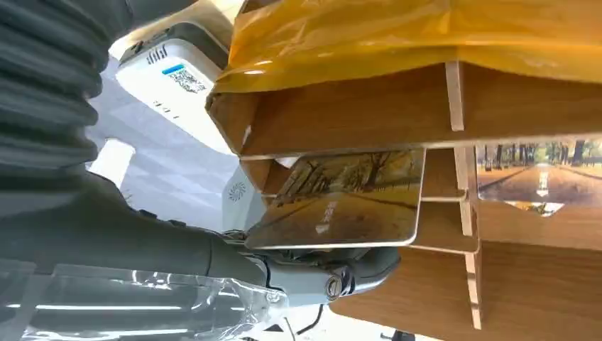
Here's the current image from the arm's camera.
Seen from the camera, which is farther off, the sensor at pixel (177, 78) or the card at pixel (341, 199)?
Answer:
The sensor.
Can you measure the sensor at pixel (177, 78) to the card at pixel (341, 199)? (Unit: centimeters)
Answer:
14.6 cm.
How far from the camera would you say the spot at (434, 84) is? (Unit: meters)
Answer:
0.110 m.
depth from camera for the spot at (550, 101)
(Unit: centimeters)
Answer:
8.8 cm.
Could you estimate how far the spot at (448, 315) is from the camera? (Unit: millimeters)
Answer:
178 mm.
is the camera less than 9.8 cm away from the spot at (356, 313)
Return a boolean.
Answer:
False
